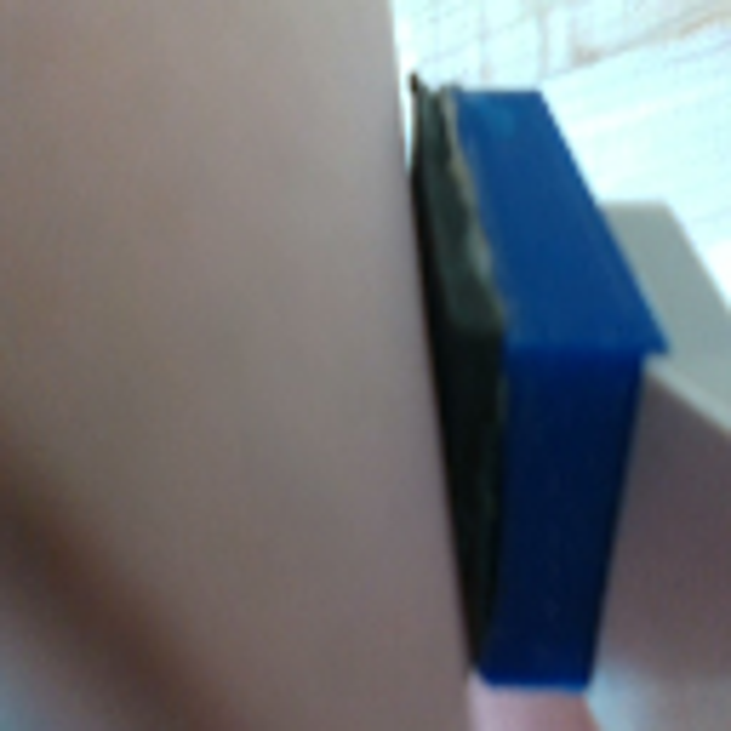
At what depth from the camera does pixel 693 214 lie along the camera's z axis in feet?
1.048

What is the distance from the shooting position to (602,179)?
0.315 metres

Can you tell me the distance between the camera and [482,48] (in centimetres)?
30.0

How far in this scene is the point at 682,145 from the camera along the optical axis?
309 millimetres

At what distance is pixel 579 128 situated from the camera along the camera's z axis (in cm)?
30.8

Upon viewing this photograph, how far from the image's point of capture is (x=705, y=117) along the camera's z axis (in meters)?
0.304

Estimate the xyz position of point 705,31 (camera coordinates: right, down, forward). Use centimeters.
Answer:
(14.0, -10.3, 29.3)

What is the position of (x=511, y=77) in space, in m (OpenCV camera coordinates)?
(0.062, -0.092, 0.302)

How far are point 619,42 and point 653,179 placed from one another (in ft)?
0.160

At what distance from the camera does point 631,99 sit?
30.3 centimetres

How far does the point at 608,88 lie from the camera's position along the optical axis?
0.990 ft

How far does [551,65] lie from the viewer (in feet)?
0.981

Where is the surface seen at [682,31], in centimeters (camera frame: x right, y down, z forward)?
(13.0, -10.2, 29.3)
